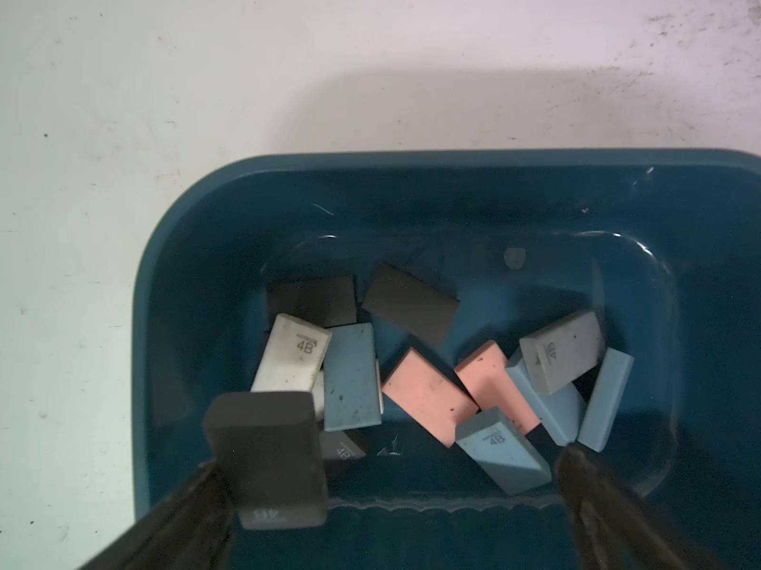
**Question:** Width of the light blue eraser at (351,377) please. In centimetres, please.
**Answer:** 2.6 cm.

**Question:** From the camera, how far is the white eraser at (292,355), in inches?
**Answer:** 5.6 in.

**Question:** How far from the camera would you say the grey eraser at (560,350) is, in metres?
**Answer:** 0.148 m.

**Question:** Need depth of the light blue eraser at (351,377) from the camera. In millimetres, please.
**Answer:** 149 mm.

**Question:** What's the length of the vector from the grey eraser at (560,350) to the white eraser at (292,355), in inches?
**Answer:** 4.8 in.

